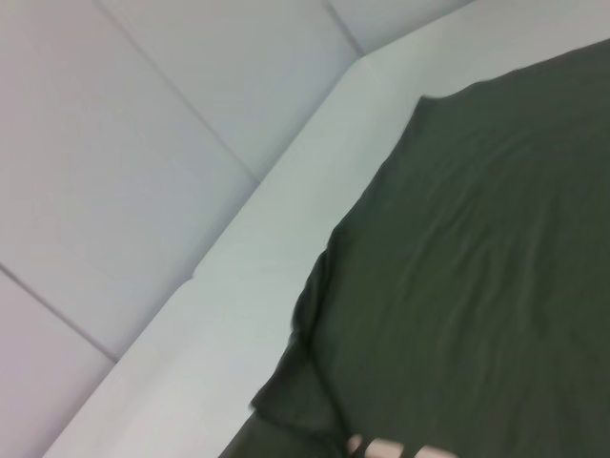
Give me the range from the camera to the surface at (449, 426). A rough figure will do. Answer: About 36 cm.
For this image, determine the depth of the surface at (162, 421). A rough figure will do. Answer: The surface at (162, 421) sits about 62 cm away.
Tell me which of the surface at (470, 156) and the surface at (137, 259) is more distant from the lens. Answer: It's the surface at (137, 259).
